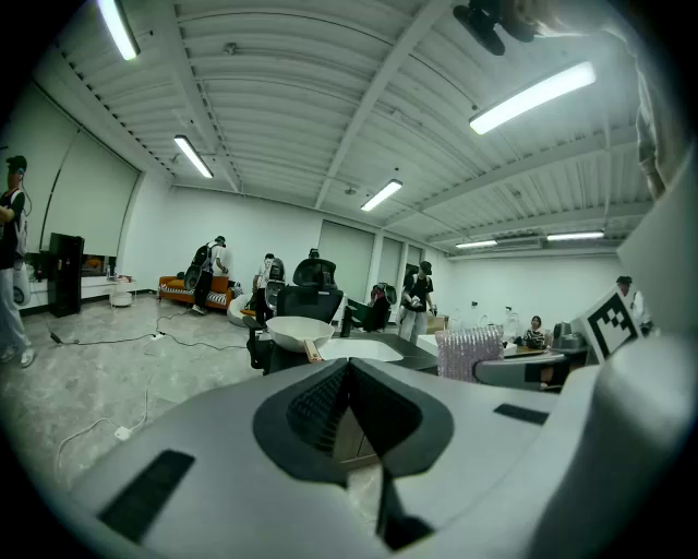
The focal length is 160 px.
The surface at (319, 143) lies at roughly 6.3 ft from the camera.
In the comparison between the surface at (288, 238) and the surface at (310, 308), the closer to the camera is the surface at (310, 308).
From where the picture was taken, the surface at (288, 268) is about 12.5 ft away.
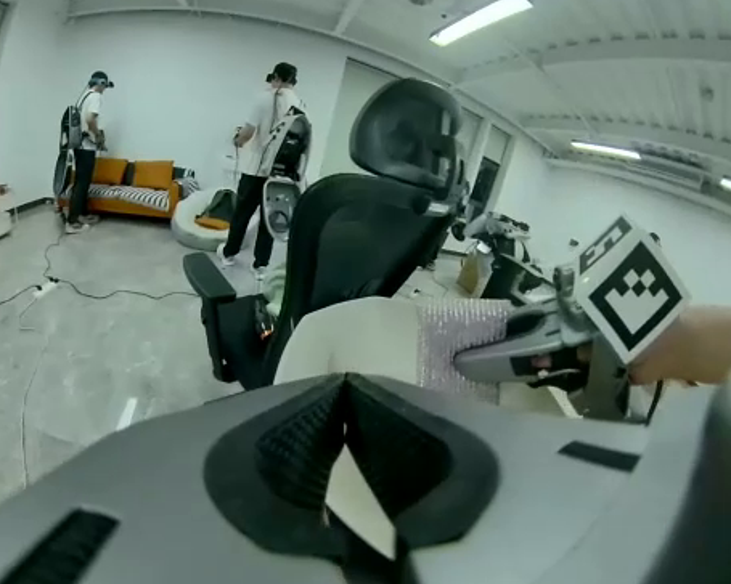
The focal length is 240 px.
The surface at (304, 39) lies at roughly 6.6 ft from the camera.
In the comparison between the surface at (155, 166) and the surface at (371, 405), the closer to the camera is the surface at (371, 405).
From where the picture was taken, the surface at (535, 156) is about 13.2 ft away.
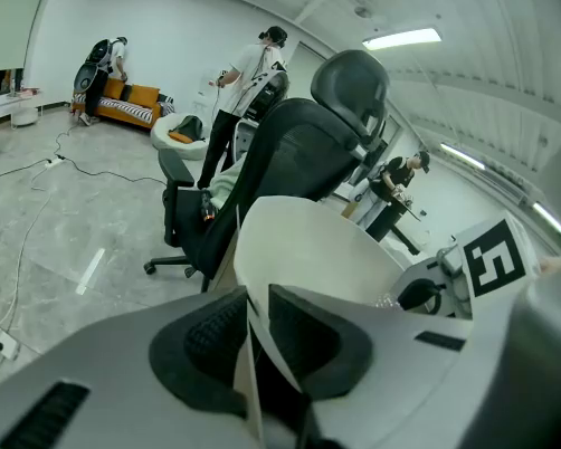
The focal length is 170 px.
The surface at (176, 70) lies at roughly 6.0 ft from the camera.
In the comparison between the surface at (287, 164) and the surface at (341, 150), the closer to the camera is the surface at (287, 164).
From where the picture was taken, the surface at (237, 53) is about 6.4 ft away.
